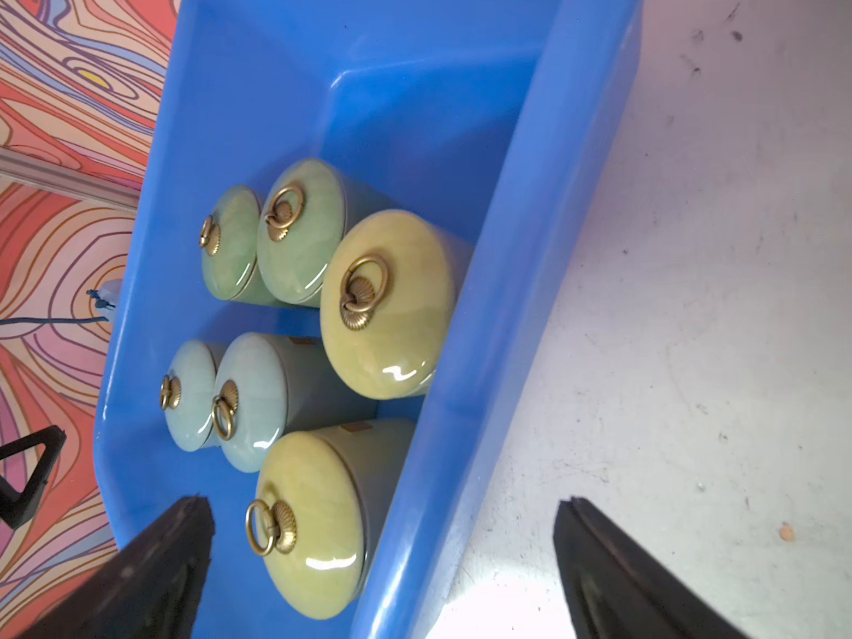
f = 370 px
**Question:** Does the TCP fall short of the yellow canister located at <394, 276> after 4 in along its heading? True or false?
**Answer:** false

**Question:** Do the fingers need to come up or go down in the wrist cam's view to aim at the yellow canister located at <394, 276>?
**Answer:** up

